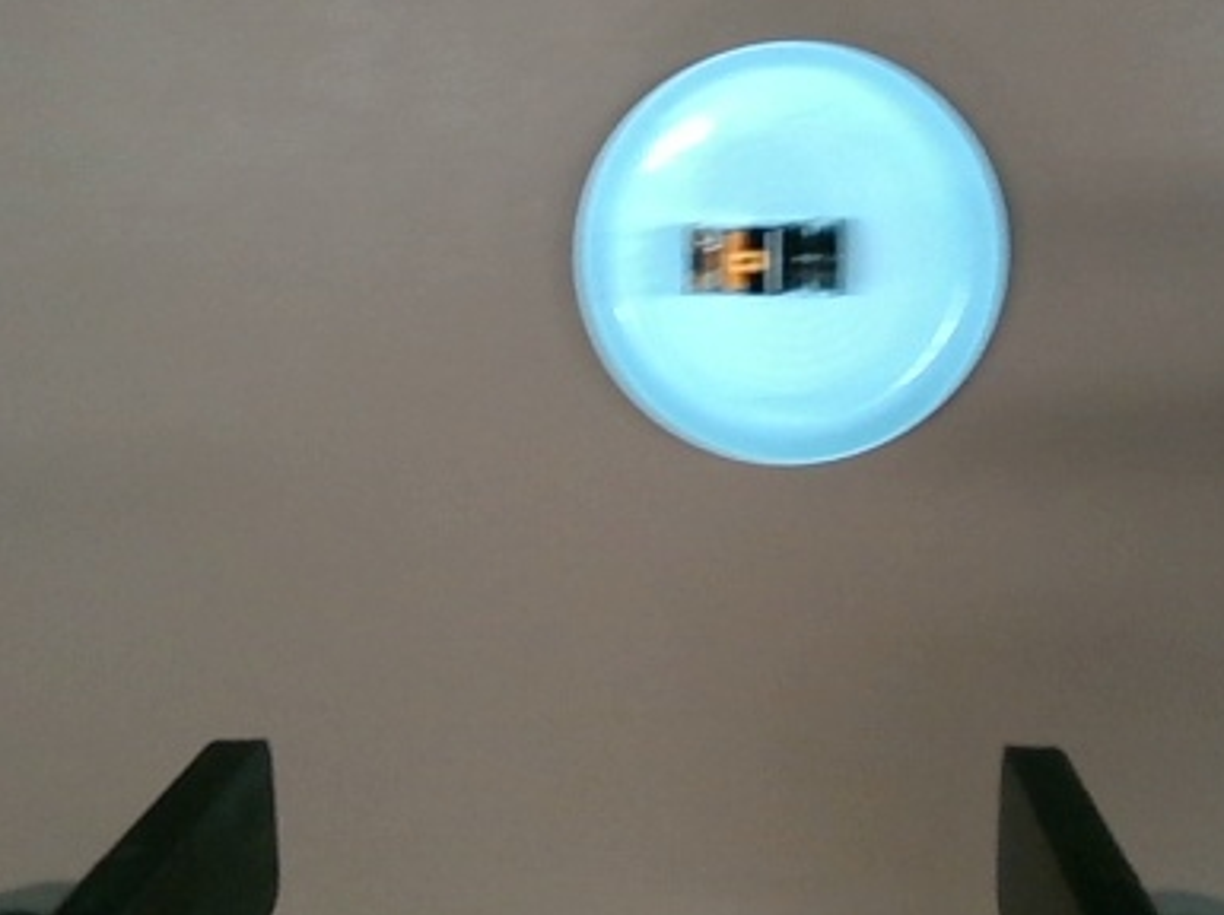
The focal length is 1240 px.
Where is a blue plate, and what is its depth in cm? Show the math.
Location: (774, 135)
Edge pixels: (577, 252), (1006, 252)
Size in pixels = 1006 - 577 = 429 px
Actual size: about 19.0 cm
Distance = focal length * actual size / size in pixels = 1240 * 19.0 / 429 = 54.9 cm
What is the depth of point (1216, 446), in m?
0.560
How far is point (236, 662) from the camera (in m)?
0.617
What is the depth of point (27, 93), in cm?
57.7
